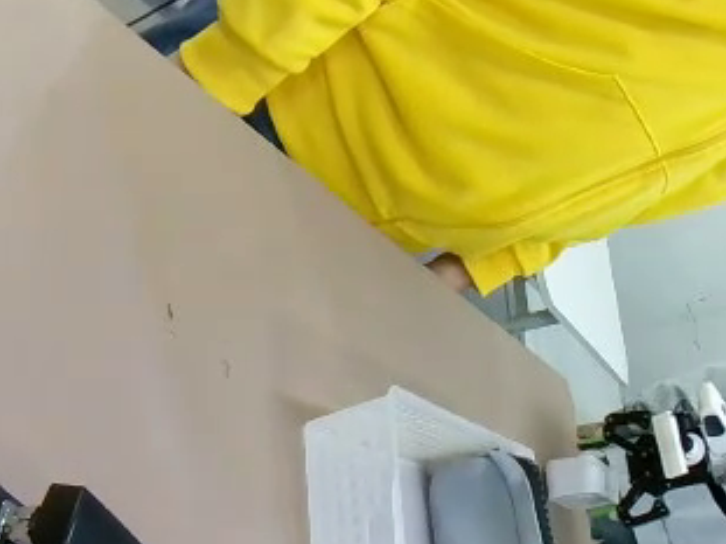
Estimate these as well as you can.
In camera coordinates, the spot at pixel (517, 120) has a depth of 69 centimetres.
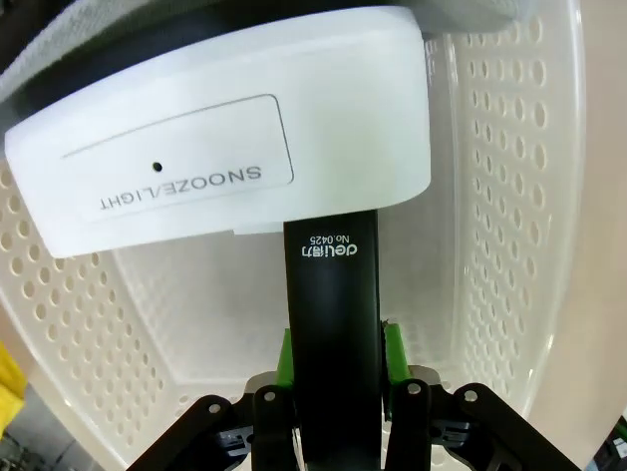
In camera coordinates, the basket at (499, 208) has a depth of 12 centimetres.
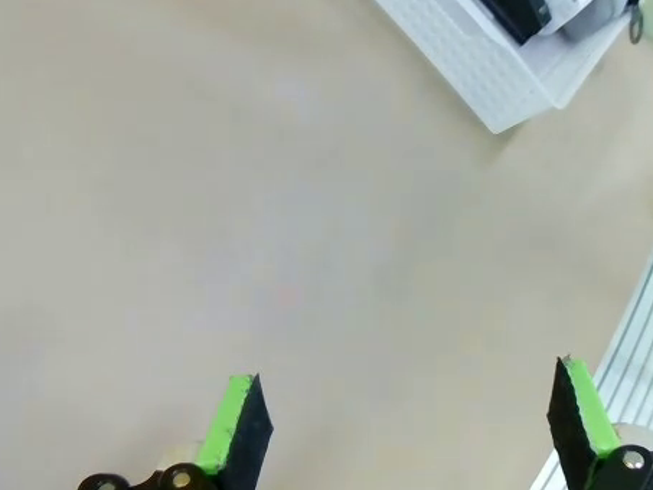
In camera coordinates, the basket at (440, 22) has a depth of 36 centimetres.
